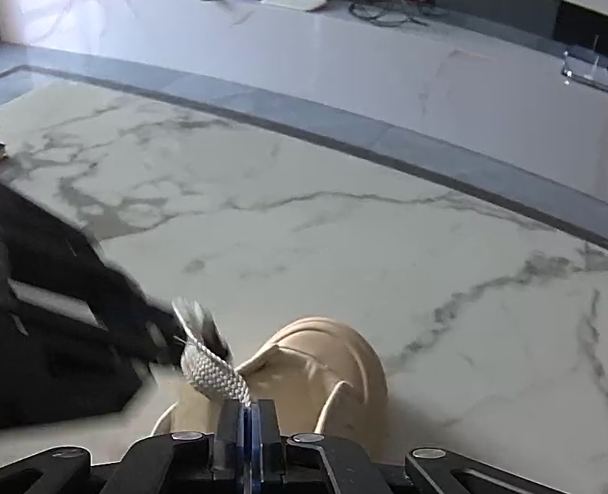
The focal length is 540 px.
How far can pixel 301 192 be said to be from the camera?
61.5cm

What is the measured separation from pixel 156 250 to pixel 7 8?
2426 millimetres

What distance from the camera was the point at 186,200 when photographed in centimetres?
58.8

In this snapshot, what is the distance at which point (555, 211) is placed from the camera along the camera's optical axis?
1.369 m

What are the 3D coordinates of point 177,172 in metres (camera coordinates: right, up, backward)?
(-0.146, 0.088, -0.631)

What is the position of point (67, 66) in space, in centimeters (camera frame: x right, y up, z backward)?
(-93.8, 74.8, -201.7)

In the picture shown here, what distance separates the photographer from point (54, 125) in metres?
0.723

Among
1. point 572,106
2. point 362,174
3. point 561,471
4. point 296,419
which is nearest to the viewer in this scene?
point 296,419

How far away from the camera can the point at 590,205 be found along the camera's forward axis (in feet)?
4.628

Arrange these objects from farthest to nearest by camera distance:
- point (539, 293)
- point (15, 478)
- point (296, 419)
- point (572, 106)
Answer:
1. point (572, 106)
2. point (539, 293)
3. point (296, 419)
4. point (15, 478)

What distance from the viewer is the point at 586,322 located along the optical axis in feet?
1.575

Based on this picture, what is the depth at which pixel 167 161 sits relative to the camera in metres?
0.650

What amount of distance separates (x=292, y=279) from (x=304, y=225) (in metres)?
0.082

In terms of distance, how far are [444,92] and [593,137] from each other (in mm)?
450

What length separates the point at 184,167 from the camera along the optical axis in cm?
64.4

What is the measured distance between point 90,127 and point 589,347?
2.191ft

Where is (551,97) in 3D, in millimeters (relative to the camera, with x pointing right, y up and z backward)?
(684, 411, -1379)

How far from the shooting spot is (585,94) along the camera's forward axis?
1.322m

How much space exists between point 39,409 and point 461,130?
1580 mm

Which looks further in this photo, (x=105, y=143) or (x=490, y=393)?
(x=105, y=143)

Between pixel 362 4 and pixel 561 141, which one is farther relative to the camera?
pixel 362 4

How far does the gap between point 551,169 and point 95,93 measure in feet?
4.043
